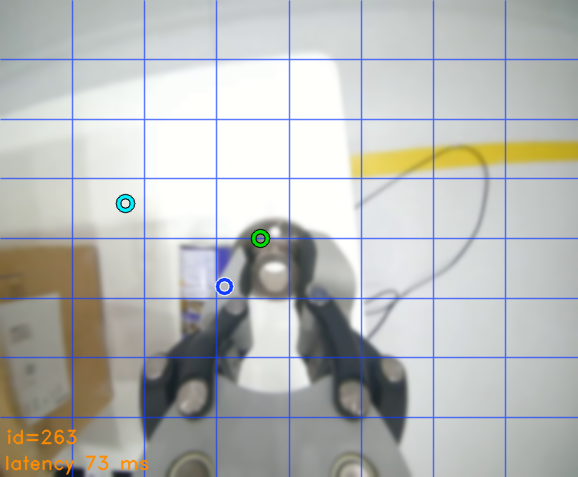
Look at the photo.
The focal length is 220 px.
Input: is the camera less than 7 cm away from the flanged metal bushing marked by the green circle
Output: no
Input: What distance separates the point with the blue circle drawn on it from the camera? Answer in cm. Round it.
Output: 10
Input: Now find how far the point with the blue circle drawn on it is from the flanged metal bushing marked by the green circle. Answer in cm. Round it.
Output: 4
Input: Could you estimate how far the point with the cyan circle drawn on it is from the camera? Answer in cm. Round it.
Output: 29
